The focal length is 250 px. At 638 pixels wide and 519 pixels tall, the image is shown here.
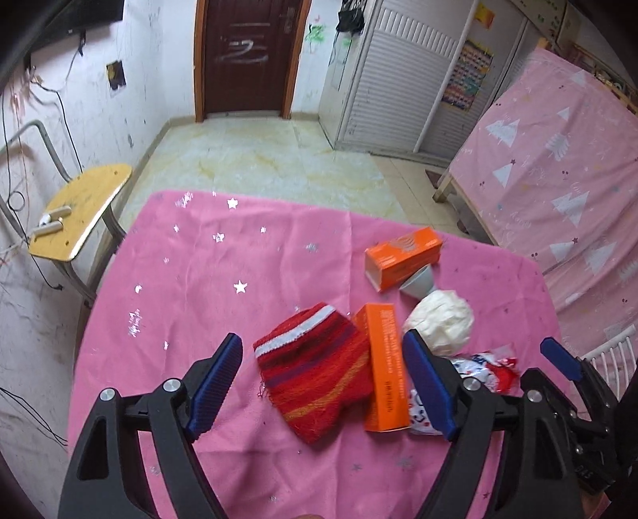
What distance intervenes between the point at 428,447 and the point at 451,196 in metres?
1.81

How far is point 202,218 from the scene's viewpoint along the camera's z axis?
0.21 metres

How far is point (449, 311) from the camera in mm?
151

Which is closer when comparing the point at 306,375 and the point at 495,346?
the point at 306,375

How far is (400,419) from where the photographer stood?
13.2 centimetres

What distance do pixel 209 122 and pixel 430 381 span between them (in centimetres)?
245.3

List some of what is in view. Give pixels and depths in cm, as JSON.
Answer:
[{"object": "red knit cloth", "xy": [315, 371], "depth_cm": 14.2}]

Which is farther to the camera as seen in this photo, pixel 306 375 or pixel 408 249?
pixel 408 249

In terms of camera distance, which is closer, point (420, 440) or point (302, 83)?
point (420, 440)

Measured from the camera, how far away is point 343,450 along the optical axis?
134 mm

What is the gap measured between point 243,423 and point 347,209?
137.1cm

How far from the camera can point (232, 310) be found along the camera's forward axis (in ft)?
0.58

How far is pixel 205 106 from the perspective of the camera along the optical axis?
1701 millimetres

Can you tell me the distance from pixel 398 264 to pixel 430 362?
0.421 ft

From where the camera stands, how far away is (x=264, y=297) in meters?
0.19

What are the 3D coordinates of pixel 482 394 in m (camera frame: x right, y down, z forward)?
(0.055, 0.042, 0.063)

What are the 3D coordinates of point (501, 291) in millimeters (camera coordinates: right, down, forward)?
(228, 24, 246)

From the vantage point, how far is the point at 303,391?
0.14m
